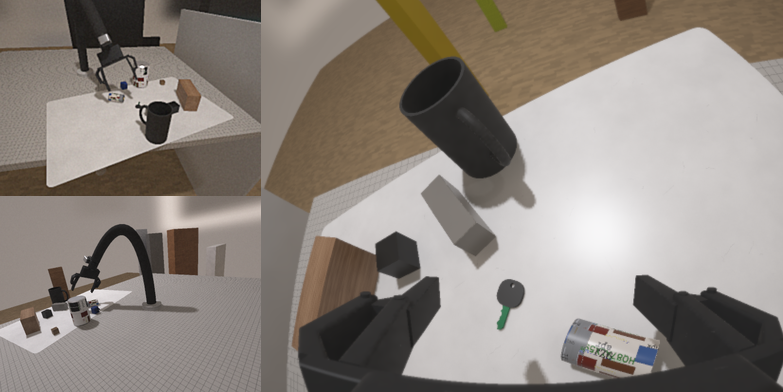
[request] how far away is the mug seen at <453, 108> from the camera in this shot
Give it in centimeters. Roughly is fine.
[reply] 23
[request] How far back from the lens is the key seen at <508, 298> in centimeters? Roughly is fine.
[reply] 24
[request] What's the range from the camera to point <402, 169> in centimeters? Roughly is fine.
[reply] 38
